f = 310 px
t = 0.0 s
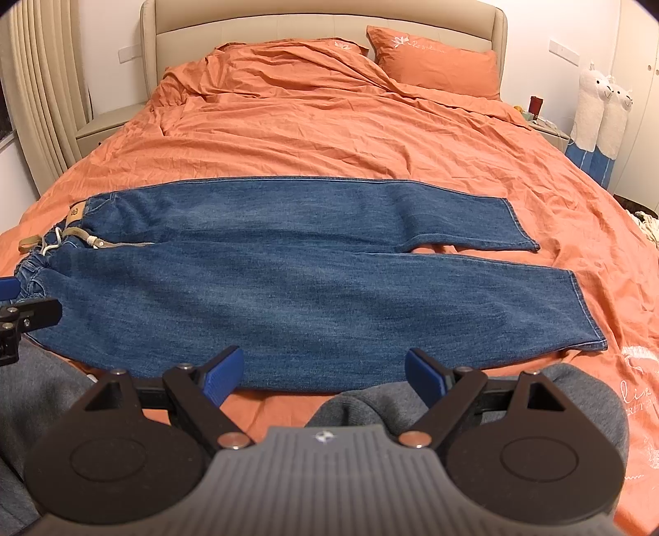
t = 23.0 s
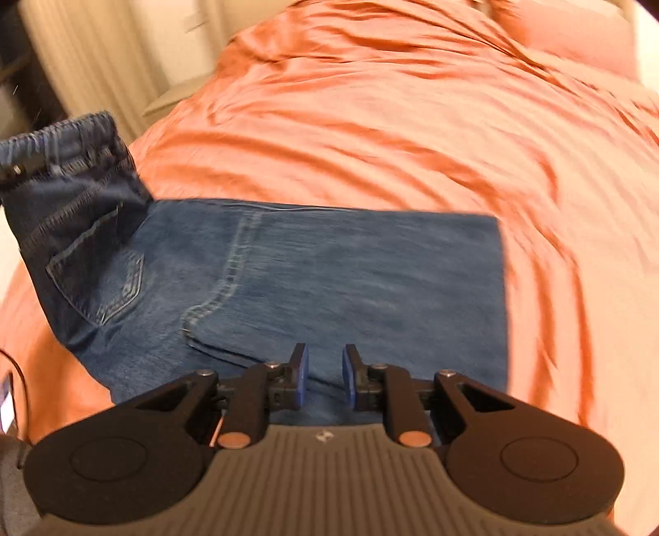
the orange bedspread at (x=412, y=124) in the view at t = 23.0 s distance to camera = 43.1 cm
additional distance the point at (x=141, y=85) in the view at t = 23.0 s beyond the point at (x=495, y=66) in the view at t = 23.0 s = 64.5 cm
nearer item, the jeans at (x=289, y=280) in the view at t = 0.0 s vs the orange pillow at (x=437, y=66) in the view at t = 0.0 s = the jeans
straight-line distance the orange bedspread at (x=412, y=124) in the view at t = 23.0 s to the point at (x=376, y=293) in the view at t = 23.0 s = 31.7 cm
